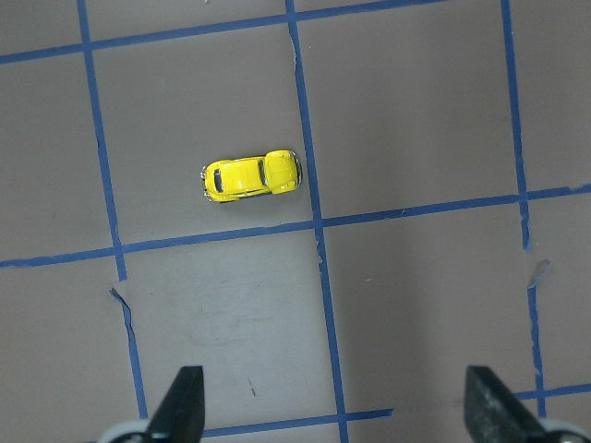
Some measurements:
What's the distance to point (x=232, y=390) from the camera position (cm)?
52 cm.
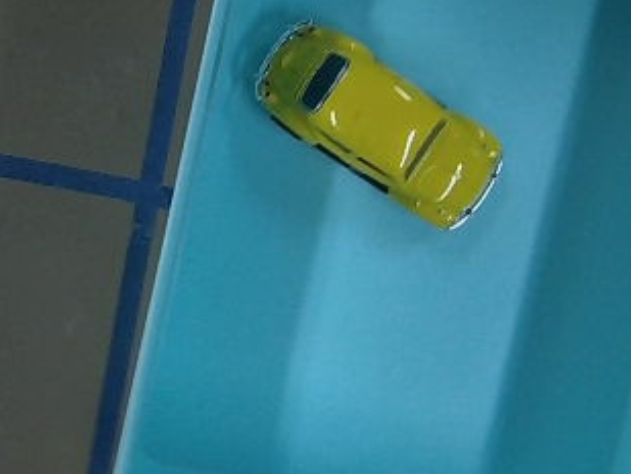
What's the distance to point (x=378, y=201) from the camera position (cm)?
43 cm.
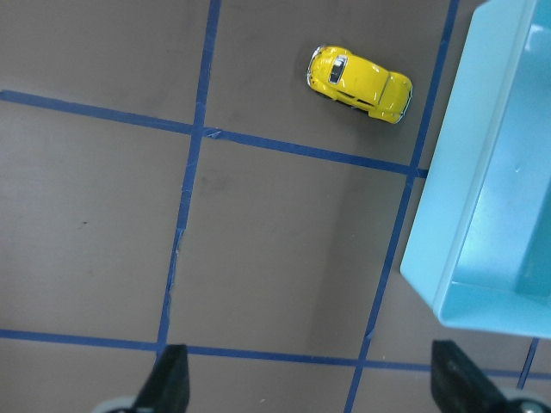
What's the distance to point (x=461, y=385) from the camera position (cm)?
12 cm.
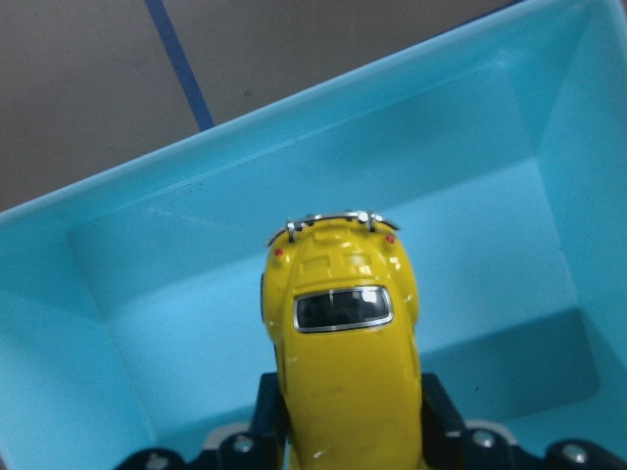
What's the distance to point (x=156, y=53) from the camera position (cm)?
28 cm.
